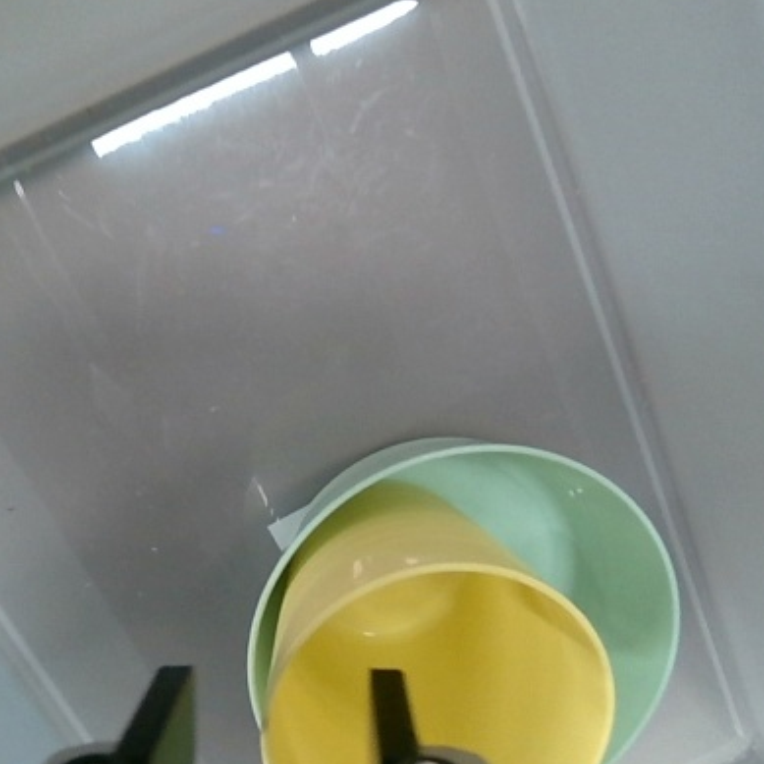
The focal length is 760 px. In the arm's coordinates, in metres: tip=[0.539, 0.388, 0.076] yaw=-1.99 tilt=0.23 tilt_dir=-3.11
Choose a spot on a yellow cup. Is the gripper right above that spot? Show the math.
Yellow cup: pixel (364, 615)
Where the gripper would land: (273, 615)
Offset right in the picture ≈ 0.029 m
Offset up in the picture ≈ -0.020 m
Picture right, in the arm's axes = (cos(yaw), sin(yaw)) = (cos(-1.99), sin(-1.99)) = (-0.407, -0.913)
Picture up, in the arm's axes = (-sin(yaw), cos(yaw)) = (0.913, -0.407)
Move = offset right * picture right + offset up * picture up = 0.029 * (-0.407, -0.913) + (-0.020) * (0.913, -0.407) = (-0.030, -0.018) m
New position = tip + move = (0.539, 0.388) + (-0.030, -0.018) = (0.509, 0.370) m
Length of the move = sqrt((-0.030)^2 + (-0.018)^2) = 0.035 m
Lined up (within 0.02 m)? 0.035 >= 0.02, so no
